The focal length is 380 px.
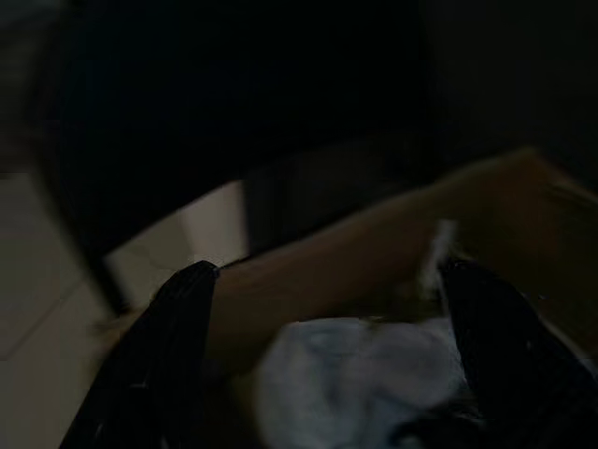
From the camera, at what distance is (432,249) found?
0.41 metres

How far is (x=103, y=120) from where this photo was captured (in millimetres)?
301

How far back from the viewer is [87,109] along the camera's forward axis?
0.29 m

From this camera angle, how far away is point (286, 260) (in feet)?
0.97

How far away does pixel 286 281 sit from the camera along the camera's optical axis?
30.7cm

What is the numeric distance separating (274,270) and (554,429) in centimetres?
23.6

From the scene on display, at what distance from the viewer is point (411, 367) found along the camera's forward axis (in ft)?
1.06

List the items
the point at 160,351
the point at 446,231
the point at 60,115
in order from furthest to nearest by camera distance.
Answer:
the point at 446,231 → the point at 60,115 → the point at 160,351

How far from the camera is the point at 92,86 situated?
11.54 inches

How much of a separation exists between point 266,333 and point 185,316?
275 mm

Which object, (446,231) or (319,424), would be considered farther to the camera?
(446,231)

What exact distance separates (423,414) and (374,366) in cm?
5.5

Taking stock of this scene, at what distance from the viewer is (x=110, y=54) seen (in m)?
0.29

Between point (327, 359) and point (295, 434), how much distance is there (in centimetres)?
7.0

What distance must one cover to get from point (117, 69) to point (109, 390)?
0.978ft

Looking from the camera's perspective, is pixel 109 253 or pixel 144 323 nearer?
pixel 144 323

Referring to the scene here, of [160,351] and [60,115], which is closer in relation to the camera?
[160,351]

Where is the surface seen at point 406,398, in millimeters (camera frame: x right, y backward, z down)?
(83, -305, 140)

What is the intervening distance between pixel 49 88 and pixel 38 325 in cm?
75.5

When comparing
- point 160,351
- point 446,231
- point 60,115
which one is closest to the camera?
point 160,351

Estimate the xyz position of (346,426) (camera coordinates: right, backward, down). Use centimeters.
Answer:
(3.4, -30.0, 15.9)

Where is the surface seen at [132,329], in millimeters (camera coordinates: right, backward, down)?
(-35, -78, 22)

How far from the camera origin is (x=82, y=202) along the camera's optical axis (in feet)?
1.02
